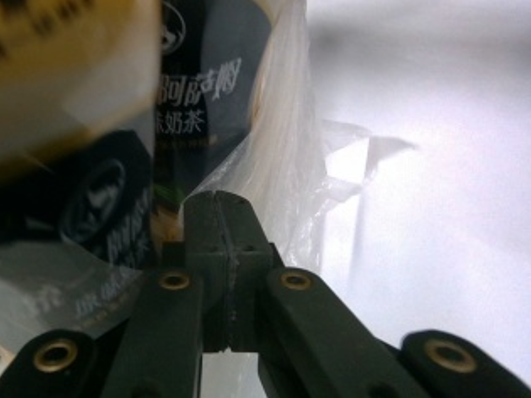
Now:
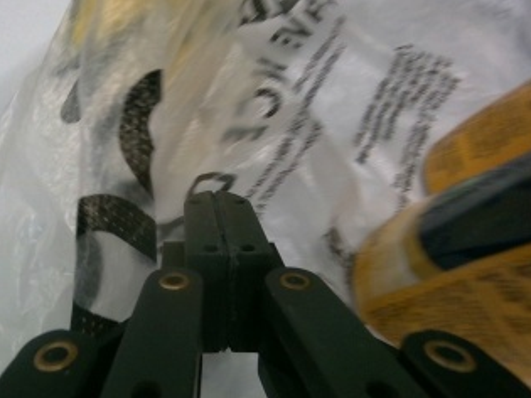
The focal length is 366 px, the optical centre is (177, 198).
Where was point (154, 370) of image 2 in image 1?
on the gripper
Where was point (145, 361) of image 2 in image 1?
on the gripper
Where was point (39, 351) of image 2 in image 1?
on the gripper
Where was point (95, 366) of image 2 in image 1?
on the gripper
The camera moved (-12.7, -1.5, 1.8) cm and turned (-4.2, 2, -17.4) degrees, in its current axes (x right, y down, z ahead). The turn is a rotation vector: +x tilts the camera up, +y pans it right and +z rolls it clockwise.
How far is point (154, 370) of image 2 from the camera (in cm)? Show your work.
In image 1: it moves with the camera, so can't triangulate
Estimated depth ≈ 5.2 cm
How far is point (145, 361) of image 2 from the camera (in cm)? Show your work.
In image 1: it moves with the camera, so can't triangulate
Estimated depth ≈ 5.3 cm
